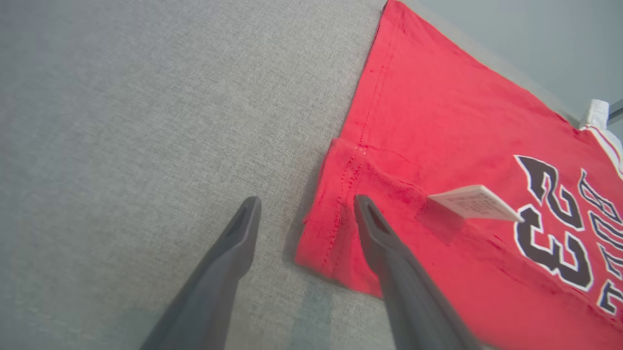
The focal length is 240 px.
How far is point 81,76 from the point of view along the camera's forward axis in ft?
0.381

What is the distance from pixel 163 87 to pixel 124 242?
7.9 cm

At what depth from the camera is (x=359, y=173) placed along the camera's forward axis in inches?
5.08

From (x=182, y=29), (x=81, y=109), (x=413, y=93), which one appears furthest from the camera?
(x=413, y=93)

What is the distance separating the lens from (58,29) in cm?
12.4

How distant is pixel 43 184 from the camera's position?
0.096 m

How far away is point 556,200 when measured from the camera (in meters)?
0.173

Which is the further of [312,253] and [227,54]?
[227,54]

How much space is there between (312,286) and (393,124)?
0.361 feet

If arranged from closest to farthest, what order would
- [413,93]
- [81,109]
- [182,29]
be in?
1. [81,109]
2. [182,29]
3. [413,93]

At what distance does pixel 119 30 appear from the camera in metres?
0.134

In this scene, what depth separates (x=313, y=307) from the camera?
110mm

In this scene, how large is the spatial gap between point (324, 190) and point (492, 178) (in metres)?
0.126

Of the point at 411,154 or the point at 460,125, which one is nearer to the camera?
the point at 411,154

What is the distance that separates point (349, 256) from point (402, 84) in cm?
13.4

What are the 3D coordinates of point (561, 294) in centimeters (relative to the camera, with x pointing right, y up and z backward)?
(15.7, -7.8, -14.0)

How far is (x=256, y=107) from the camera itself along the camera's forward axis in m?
0.138

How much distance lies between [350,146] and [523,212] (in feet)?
0.431

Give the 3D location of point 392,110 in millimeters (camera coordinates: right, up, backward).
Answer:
(56, 40, -163)

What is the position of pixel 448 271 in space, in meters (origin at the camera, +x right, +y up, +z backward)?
(0.074, -0.055, -0.126)

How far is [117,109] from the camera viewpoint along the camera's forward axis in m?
0.115

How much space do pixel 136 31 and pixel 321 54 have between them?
0.384 feet

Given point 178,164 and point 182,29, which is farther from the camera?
point 182,29
